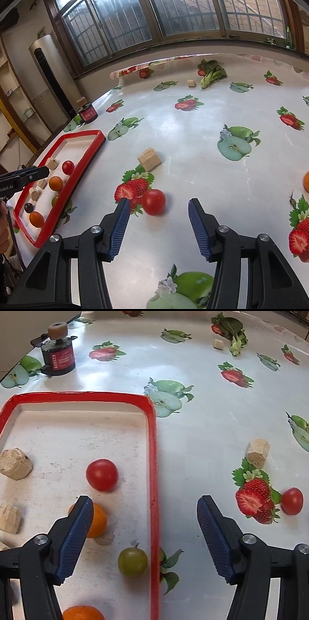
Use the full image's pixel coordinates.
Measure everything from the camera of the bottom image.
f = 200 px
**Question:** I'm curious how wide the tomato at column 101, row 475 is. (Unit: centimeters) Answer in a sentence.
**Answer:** The breadth of the tomato at column 101, row 475 is about 3.2 cm.

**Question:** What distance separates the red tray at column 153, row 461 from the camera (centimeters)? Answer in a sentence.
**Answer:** From where the picture was taken, the red tray at column 153, row 461 is about 20.1 cm away.

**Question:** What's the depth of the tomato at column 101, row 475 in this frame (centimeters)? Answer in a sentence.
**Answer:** From the lens, the tomato at column 101, row 475 is about 18.8 cm away.

